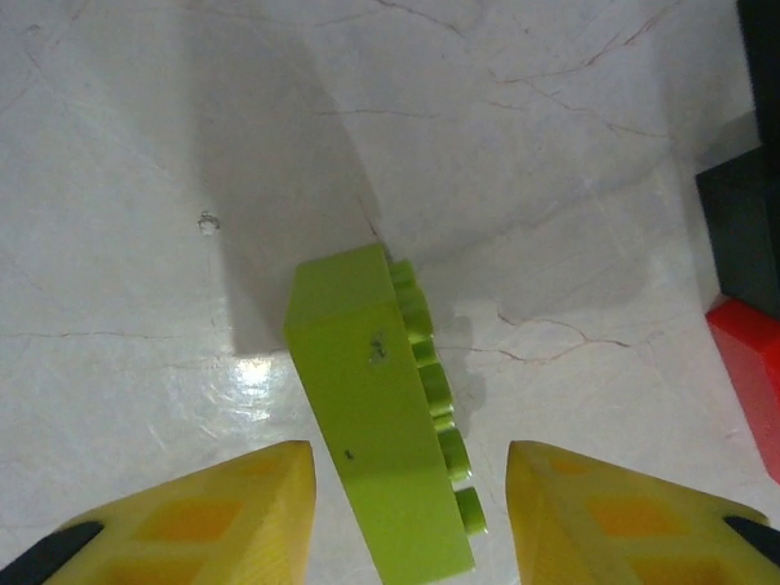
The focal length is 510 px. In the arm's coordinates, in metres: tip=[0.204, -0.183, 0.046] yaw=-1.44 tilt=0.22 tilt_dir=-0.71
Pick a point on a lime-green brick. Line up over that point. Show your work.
Lime-green brick: pixel (381, 411)
Spot straight below the gripper: (410, 468)
Offset right in the picture ≈ -0.005 m
Offset up in the picture ≈ 0.013 m
Picture right, in the arm's axes = (cos(yaw), sin(yaw)) = (cos(-1.44), sin(-1.44)) = (0.130, -0.991)
Picture up, in the arm's axes = (-sin(yaw), cos(yaw)) = (0.991, 0.130)
Move = offset right × picture right + offset up × picture up = -0.005 × (0.130, -0.991) + 0.013 × (0.991, 0.130) = (0.012, 0.007) m
Target = tip + move = (0.204, -0.183) + (0.012, 0.007) = (0.216, -0.176) m
Length of the move = √(0.012² + 0.007²) = 0.014 m
Already lined up (within 0.02 m)? 0.014 < 0.02, so yes
